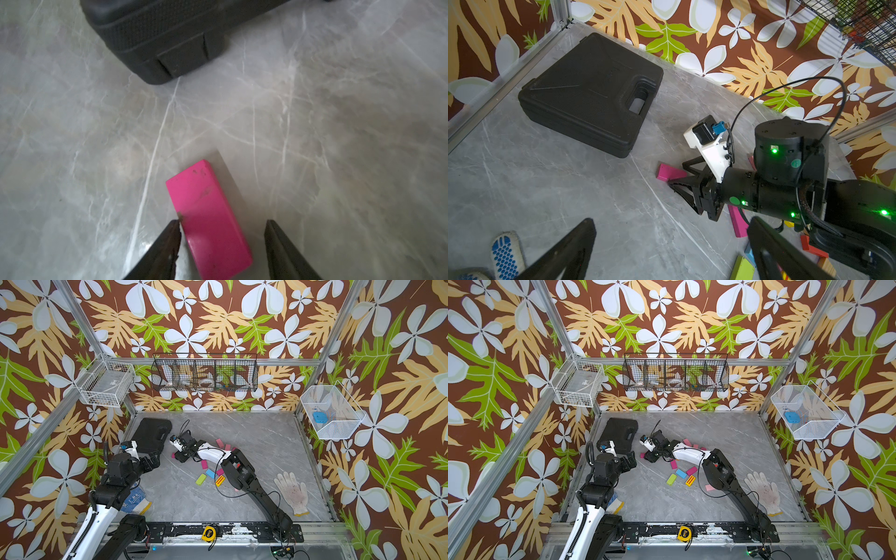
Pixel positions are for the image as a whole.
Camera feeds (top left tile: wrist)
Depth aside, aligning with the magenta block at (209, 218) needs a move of 0.8 cm to the left and 1.0 cm up.
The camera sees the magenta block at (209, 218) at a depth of 9.0 cm.
